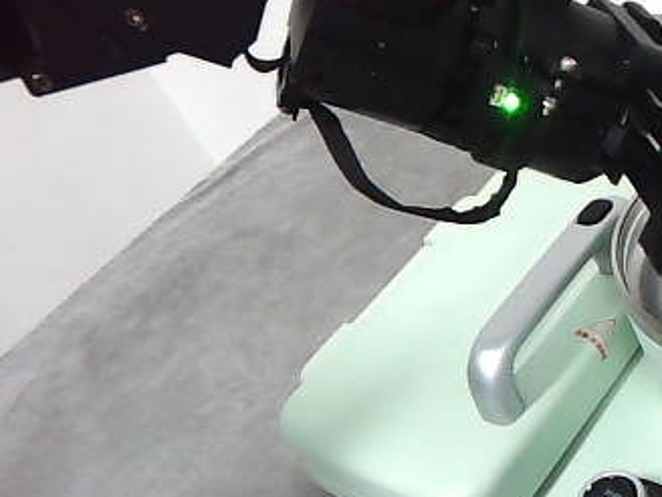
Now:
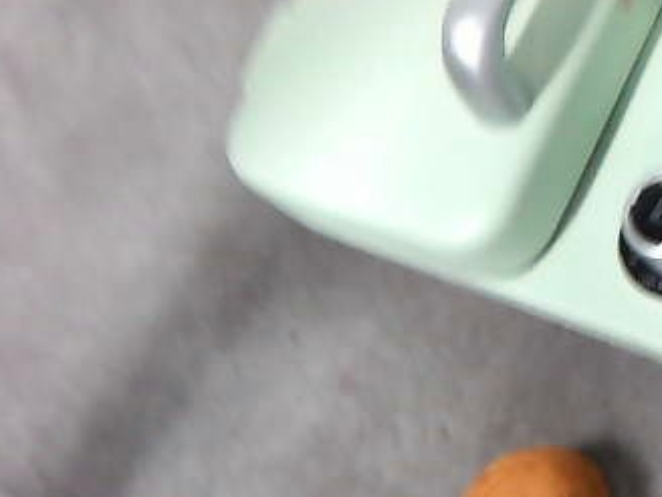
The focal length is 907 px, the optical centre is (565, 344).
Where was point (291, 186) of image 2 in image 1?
[324, 449]
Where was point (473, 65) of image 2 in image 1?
[489, 376]
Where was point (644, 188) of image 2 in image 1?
[597, 480]
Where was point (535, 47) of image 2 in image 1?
[533, 373]
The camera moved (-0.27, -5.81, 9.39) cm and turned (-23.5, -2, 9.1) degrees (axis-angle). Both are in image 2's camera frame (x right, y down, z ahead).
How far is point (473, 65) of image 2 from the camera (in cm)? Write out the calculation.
Match in image 1: (489, 376)
Lens distortion: small
With the camera's turn undone = (489, 376) rotated by (23.5, 2, -9.1) degrees = (492, 0)
Shift in y = 0 - 65 = -65 px
Pixels from centre = 0 - 344 = -344 px
Depth = (focal length · move down - pixels from centre · move ahead) / shift = (907 · (-5.81) - (-344) · 9.39) / (-65) = (-5269.67 - (-3230.16)) / (-65) = -2039.51 / (-65) = 31.4 cm
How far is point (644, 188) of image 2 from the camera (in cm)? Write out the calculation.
Match in image 1: (597, 480)
Lens distortion: small
With the camera's turn undone = (597, 480) rotated by (23.5, 2, -9.1) degrees = (622, 93)
Shift in y = 93 - 188 = -95 px
Pixels from centre = 93 - 344 = -251 px
Depth = (focal length · move down - pixels from centre · move ahead) / shift = (907 · (-5.81) - (-251) · 9.39) / (-95) = (-5269.67 - (-2356.89)) / (-95) = -2912.78 / (-95) = 30.7 cm
